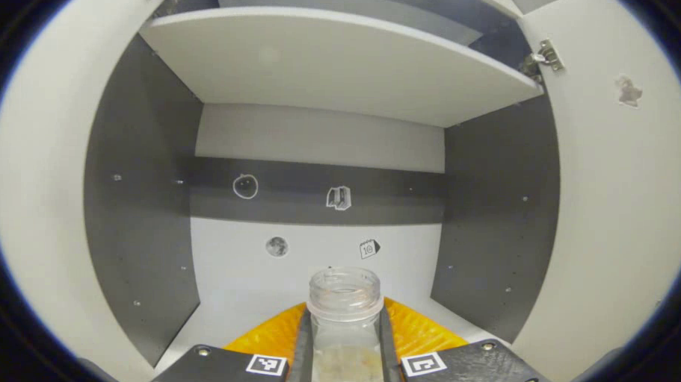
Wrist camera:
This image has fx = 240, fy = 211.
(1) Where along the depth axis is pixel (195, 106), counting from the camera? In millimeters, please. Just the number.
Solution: 333
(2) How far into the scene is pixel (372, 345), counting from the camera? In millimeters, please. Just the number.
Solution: 96
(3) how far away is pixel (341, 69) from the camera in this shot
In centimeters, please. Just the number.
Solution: 26.5
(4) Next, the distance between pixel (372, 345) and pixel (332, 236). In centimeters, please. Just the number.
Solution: 33.6
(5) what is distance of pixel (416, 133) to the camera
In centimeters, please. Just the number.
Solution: 46.7
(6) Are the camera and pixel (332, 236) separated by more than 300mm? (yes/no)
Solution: Yes
